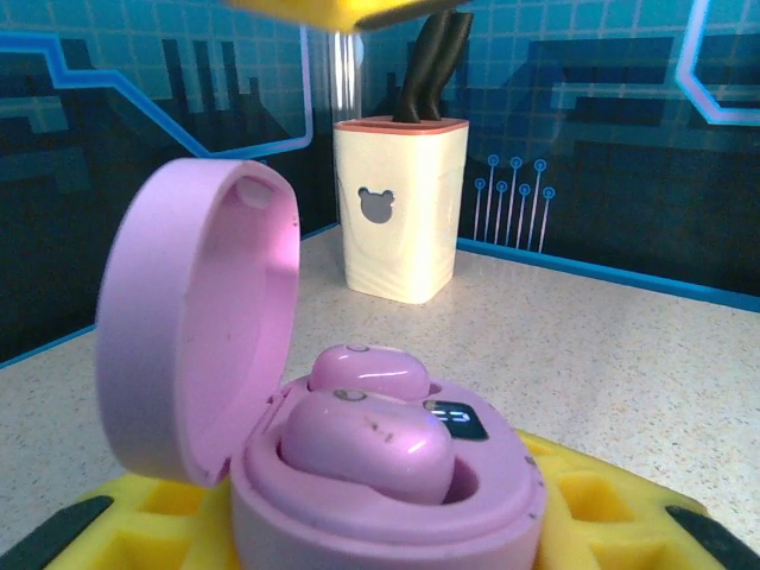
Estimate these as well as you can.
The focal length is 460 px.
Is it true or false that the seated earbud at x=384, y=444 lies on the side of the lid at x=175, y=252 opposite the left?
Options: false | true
true
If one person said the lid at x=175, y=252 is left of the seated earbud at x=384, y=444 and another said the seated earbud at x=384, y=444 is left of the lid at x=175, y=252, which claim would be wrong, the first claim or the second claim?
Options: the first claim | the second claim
the second claim
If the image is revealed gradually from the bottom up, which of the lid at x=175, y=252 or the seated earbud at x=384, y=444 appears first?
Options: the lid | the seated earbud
the seated earbud
